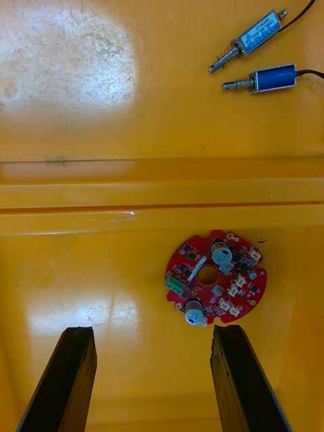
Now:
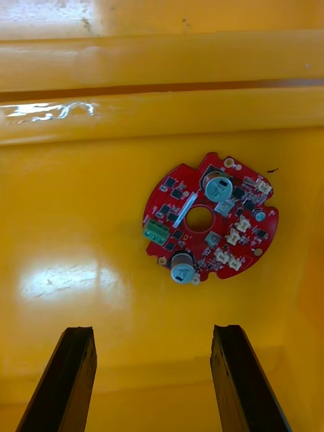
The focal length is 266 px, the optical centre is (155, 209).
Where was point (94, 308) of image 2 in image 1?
[121, 343]
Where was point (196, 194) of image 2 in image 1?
[205, 257]
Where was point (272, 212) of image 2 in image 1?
[262, 272]
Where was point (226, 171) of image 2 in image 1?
[228, 242]
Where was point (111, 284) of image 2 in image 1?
[137, 323]
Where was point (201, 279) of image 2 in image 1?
[208, 322]
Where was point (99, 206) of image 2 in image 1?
[134, 262]
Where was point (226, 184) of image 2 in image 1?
[227, 253]
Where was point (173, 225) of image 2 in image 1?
[188, 279]
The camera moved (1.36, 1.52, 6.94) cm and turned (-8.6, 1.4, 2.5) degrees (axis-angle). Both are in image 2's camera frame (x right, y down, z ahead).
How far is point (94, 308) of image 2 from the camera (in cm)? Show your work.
Same point in image 1: (121, 343)
Lens distortion: small
Corrected for the turn = (121, 343) rotated by (8.6, -1.4, -2.5) degrees = (121, 298)
Parallax in x = 121 − 94 = 27 px
Pixels from centre = 121 − 155 = -34 px
Depth = (focal length × move right − pixels from centre × move ahead) / parallax = (266 × 1.36 − (-34) × 6.94) / 27 = (361.76 − (-235.96)) / 27 = 597.72 / 27 = 22.1 cm
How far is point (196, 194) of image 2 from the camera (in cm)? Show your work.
Same point in image 1: (205, 257)
Lens distortion: small
Corrected for the turn = (205, 257) rotated by (8.6, -1.4, -2.5) degrees = (199, 214)
Parallax in y = 214 − 194 = 20 px
Pixels from centre = 214 − 209 = 5 px
Depth = (focal length × move down − pixels from centre × move ahead) / parallax = (266 × 1.52 − 5 × 6.94) / 20 = (404.32 − 34.7) / 20 = 369.62 / 20 = 18.5 cm
